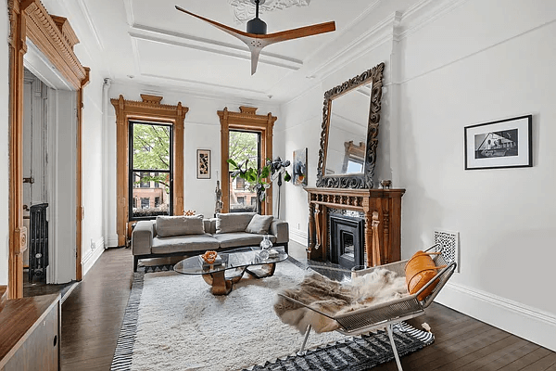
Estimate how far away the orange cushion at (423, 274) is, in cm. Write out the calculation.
Edge pixels: (421, 250), (421, 300)
Actual size ≈ 35.5 cm
Size in the image = 300 - 250 = 50 px
Focal length ≈ 310 px
Depth = focal length * actual size / size in the image = 310 * 35.5 / 50 = 220.1 cm
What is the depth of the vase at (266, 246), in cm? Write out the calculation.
Edge pixels: (268, 235), (262, 259)
Actual size ≈ 31.2 cm
Size in the image = sqrt((268 - 262)^2 + (259 - 235)^2) = 25 px
Depth = focal length * actual size / size in the image = 310 * 31.2 / 25 = 386.9 cm
